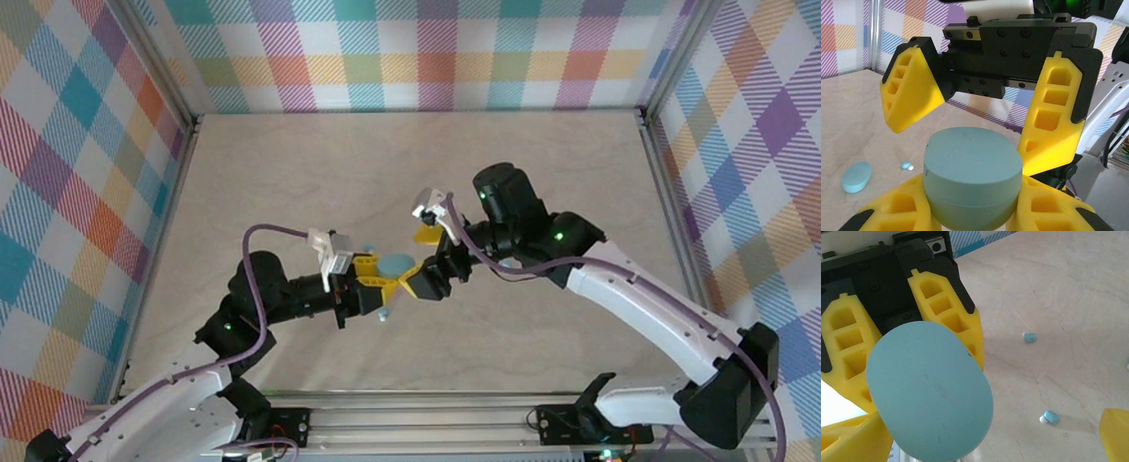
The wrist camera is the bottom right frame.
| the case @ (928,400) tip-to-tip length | 0.06 meters |
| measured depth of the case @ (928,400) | 0.08 meters |
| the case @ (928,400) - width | 0.04 meters |
